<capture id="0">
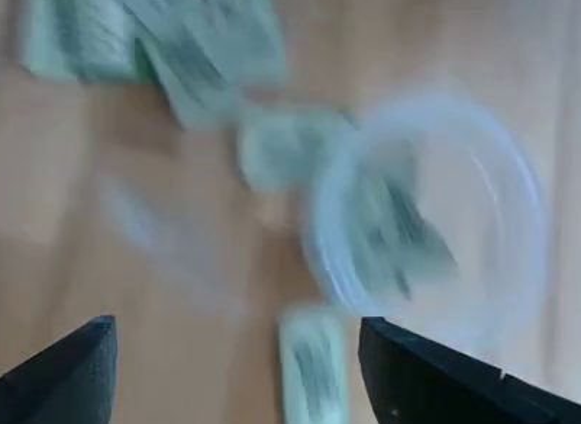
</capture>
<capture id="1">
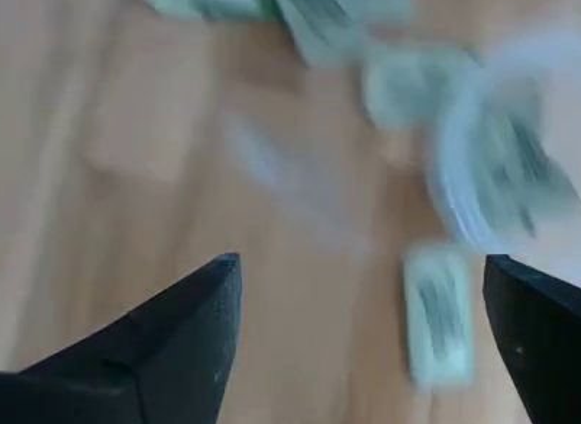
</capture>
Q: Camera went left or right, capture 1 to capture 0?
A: Right.
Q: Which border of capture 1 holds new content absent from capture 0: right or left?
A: Left.
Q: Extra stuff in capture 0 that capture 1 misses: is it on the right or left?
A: Right.
